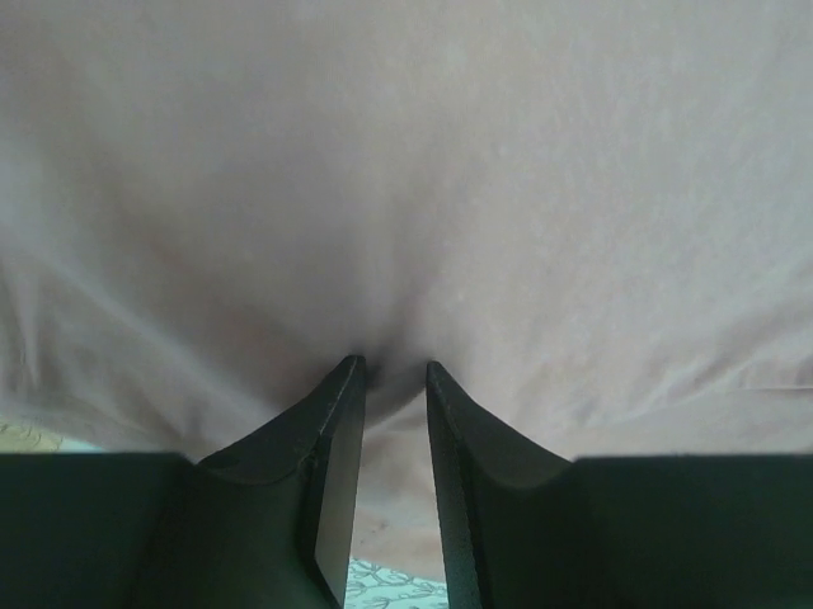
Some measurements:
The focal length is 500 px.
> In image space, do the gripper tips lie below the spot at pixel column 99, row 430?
No.
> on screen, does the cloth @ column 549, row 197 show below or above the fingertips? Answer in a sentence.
In the frame, the cloth @ column 549, row 197 is above the fingertips.
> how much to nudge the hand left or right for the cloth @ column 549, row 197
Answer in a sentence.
Centering the tool tip on the cloth @ column 549, row 197 calls for a sideways translation of 4.1cm to the right.
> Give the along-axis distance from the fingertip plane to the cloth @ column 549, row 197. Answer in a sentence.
In the gripper's forward direction, the gap from the tips to the cloth @ column 549, row 197 measures 2.5cm.
